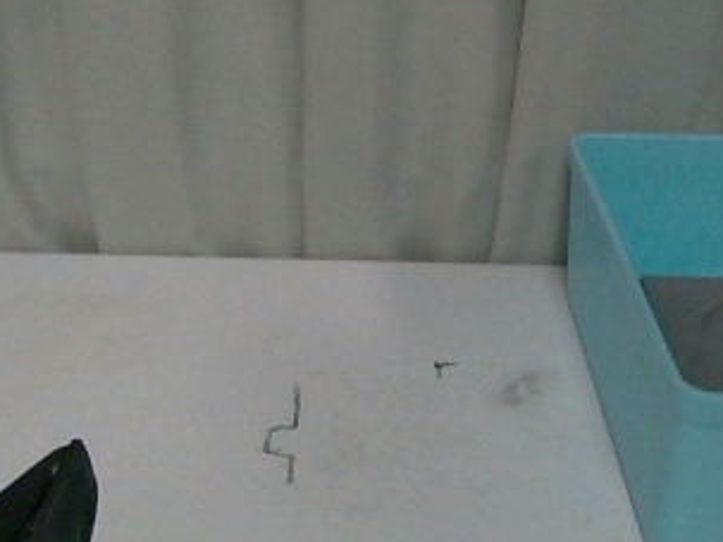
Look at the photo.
In this image, the depth of the spot at pixel (366, 390) is roughly 51.5 cm.
The distance separating the spot at pixel (366, 390) and the spot at pixel (607, 290) is roughly 13.8 cm.
The range from the camera to the spot at pixel (507, 17) is 52.0 cm.
The camera's distance to the spot at pixel (573, 1) comes out to 50.2 cm.
The spot at pixel (13, 512) has a depth from the camera of 8.7 cm.
The camera's distance to the spot at pixel (638, 125) comes out to 55.1 cm.
The direct distance between the spot at pixel (507, 17) and the spot at pixel (638, 125) works out to 10.3 cm.
